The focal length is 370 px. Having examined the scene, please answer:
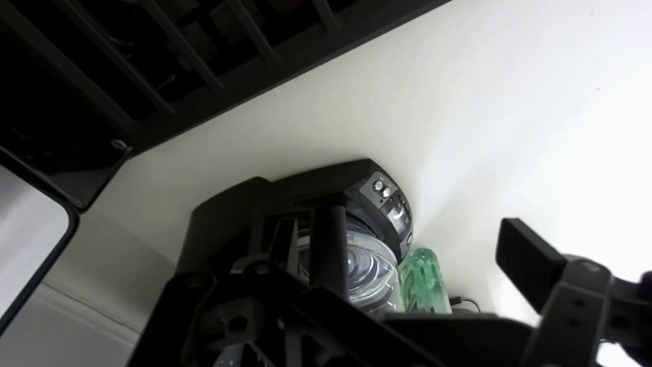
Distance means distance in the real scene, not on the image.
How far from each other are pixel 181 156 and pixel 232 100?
11.9 cm

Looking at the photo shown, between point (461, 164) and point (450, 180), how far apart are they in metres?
0.024

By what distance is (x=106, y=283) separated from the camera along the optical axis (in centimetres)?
43.1

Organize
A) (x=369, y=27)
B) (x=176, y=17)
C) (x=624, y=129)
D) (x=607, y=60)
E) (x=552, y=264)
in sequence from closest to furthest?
(x=552, y=264), (x=369, y=27), (x=176, y=17), (x=607, y=60), (x=624, y=129)

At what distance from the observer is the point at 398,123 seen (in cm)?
36.1

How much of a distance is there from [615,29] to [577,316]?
1.032 feet

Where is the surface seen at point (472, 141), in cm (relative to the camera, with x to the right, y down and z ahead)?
(14.5, -4.4, 37.5)

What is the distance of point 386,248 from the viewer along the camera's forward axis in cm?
37.6

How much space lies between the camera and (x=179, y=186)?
0.416 m

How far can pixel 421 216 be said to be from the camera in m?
0.450

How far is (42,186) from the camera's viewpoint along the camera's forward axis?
26.5 cm

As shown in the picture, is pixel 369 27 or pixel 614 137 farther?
pixel 614 137

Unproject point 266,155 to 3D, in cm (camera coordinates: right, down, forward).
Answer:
(-6.5, -3.2, 38.8)

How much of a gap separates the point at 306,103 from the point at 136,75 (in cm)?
14.1

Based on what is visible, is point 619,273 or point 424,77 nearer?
point 424,77

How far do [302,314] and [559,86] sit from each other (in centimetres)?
34.5

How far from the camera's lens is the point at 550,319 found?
86 millimetres

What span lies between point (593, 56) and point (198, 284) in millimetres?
361

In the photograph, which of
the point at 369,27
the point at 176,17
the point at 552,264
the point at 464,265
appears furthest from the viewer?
the point at 464,265

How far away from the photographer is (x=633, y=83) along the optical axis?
1.090 ft

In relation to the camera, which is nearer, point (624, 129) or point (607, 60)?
point (607, 60)

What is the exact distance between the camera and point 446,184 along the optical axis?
16.28 inches

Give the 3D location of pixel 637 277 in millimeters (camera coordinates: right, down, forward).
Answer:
(442, 130, 535)
